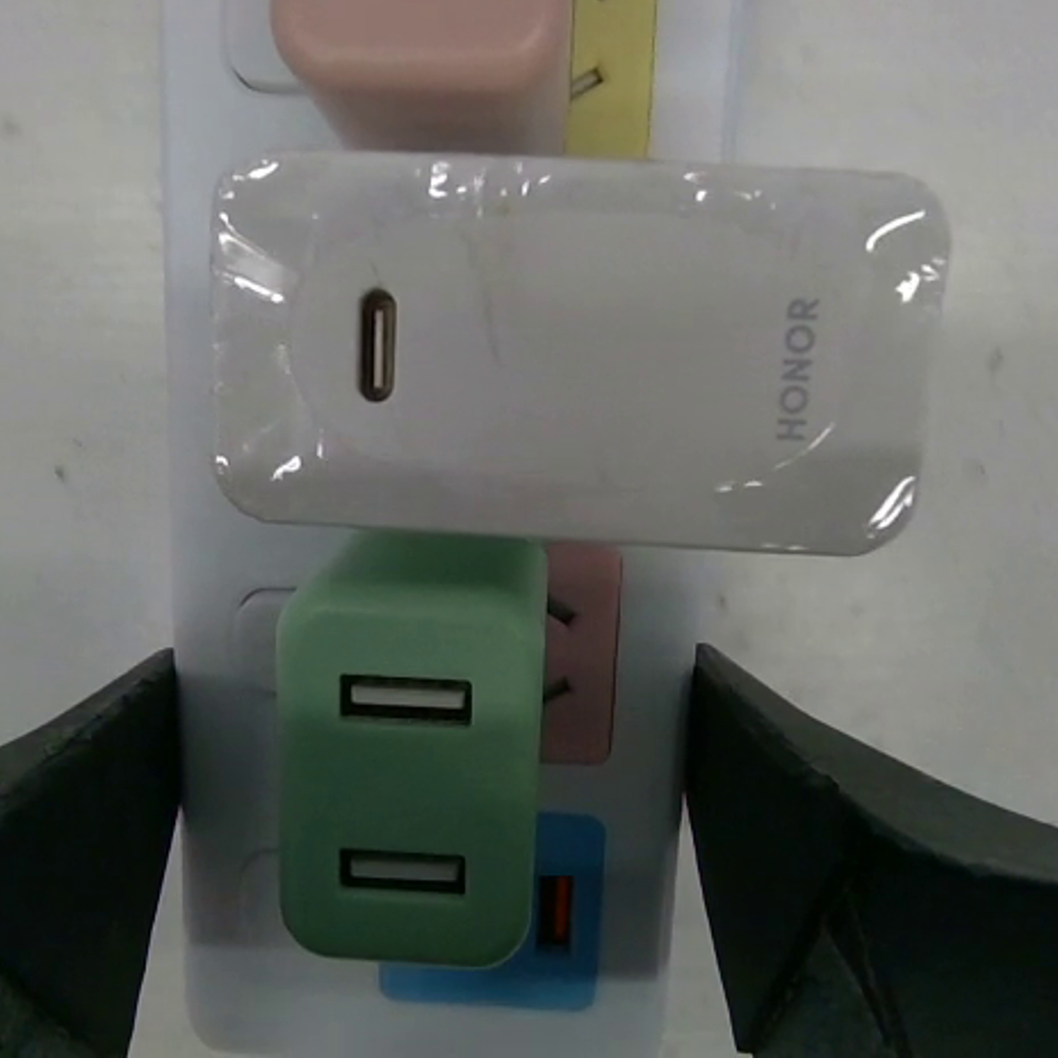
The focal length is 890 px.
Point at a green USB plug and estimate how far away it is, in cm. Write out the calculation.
Pixel: (411, 648)
Endpoints: (281, 744), (539, 754)
Apparent size = sqrt((539 - 281)^2 + (754 - 744)^2) = 258 px
Physical size: about 2.7 cm
Depth = focal length * physical size / apparent size = 890 * 2.7 / 258 = 9.3 cm
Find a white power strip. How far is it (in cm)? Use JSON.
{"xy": [263, 995], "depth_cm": 13.3}
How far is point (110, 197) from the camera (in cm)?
14.9
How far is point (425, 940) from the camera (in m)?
0.096
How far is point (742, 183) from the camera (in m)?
0.078
